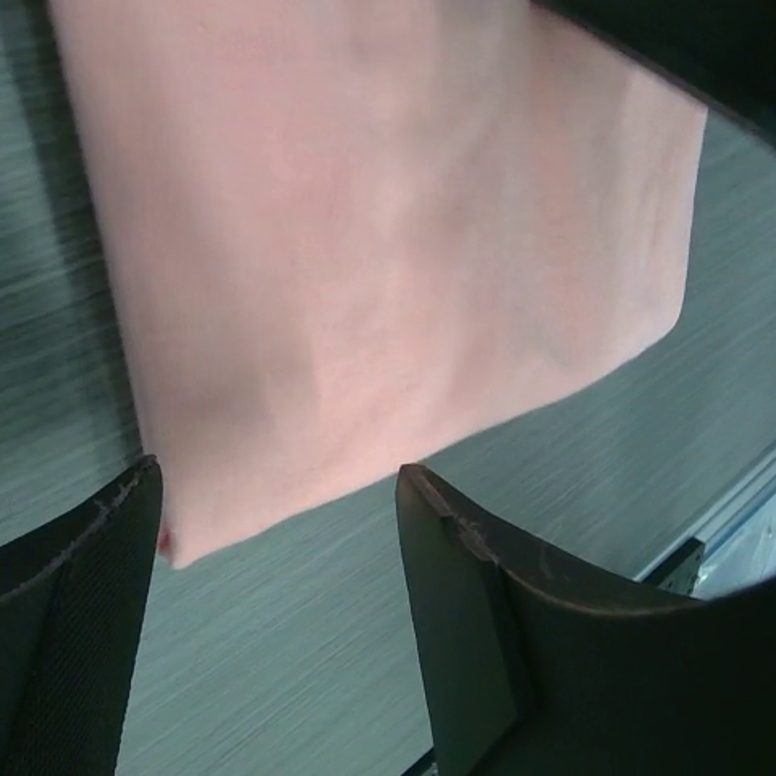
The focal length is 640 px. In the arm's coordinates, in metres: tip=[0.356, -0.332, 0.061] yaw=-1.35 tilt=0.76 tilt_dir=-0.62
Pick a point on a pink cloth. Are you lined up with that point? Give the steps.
Pink cloth: pixel (395, 222)
Where the gripper would land, going straight down: (228, 429)
Gap right in the picture ≈ 0.056 m
Gap up in the picture ≈ 0.050 m
Picture right, in the arm's axes = (cos(yaw), sin(yaw)) = (cos(-1.35), sin(-1.35)) = (0.219, -0.976)
Picture up, in the arm's axes = (-sin(yaw), cos(yaw)) = (0.976, 0.219)
Move = gap right * picture right + gap up * picture up = 0.056 * (0.219, -0.976) + 0.050 * (0.976, 0.219) = (0.061, -0.044) m
Target = tip + move = (0.356, -0.332) + (0.061, -0.044) = (0.417, -0.376) m
Length of the move = sqrt(0.061^2 + (-0.044)^2) = 0.075 m
Lined up (within 0.02 m)? 0.075 >= 0.02, so no
